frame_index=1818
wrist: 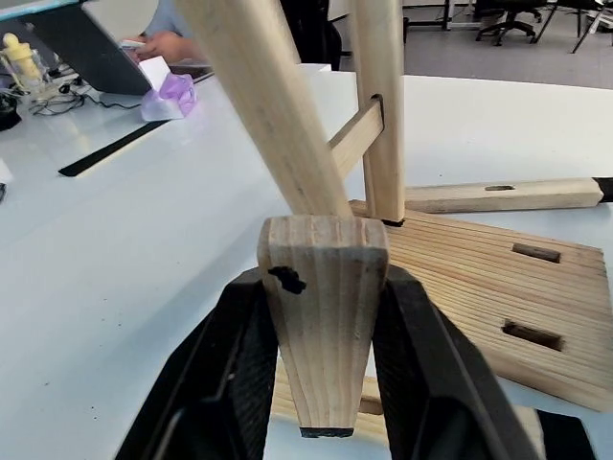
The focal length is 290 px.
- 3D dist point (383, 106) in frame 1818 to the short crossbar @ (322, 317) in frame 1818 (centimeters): 21.6
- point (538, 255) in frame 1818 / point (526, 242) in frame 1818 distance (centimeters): 1.6
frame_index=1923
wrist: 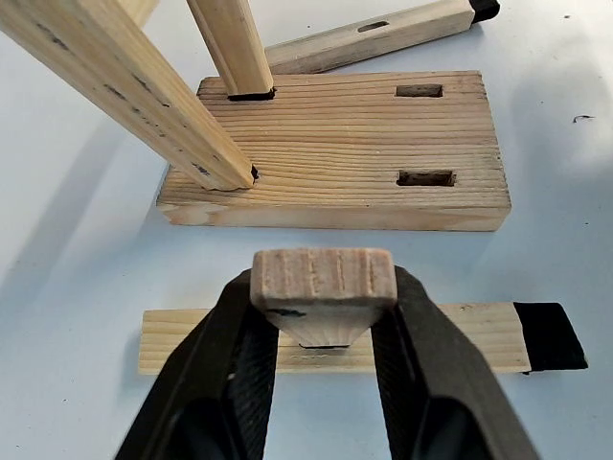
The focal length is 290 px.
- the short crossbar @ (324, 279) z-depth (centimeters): 6.5
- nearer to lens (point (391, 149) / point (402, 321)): point (402, 321)
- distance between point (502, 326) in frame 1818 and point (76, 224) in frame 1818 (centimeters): 50.4
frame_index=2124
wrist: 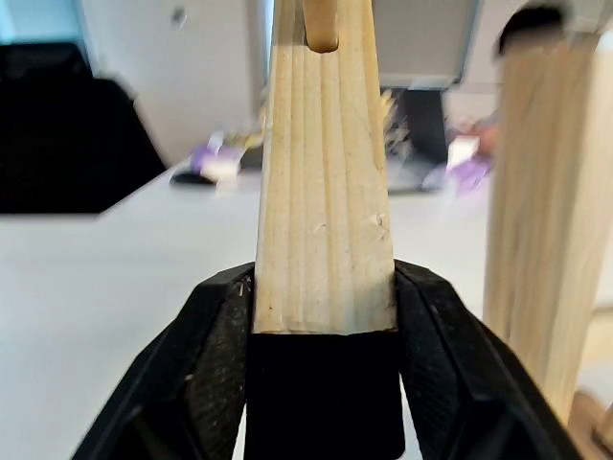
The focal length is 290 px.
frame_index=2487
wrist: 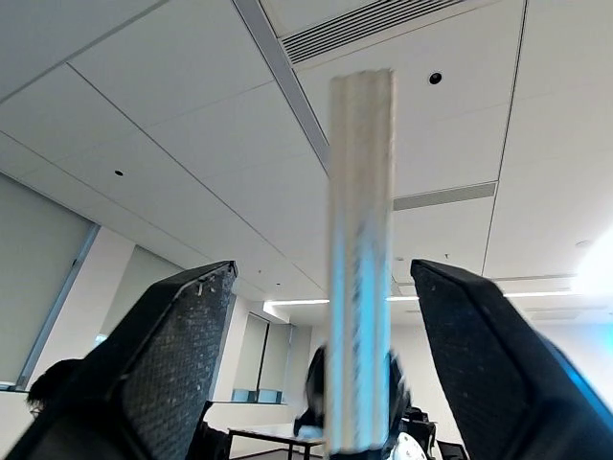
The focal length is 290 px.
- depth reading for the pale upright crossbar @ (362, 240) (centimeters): 9.6
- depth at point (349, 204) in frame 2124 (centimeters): 9.5
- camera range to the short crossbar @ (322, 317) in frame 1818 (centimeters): 7.9
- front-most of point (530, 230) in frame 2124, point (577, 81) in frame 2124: point (577, 81) in frame 2124
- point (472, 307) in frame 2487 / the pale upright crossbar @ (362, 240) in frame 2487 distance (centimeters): 4.0
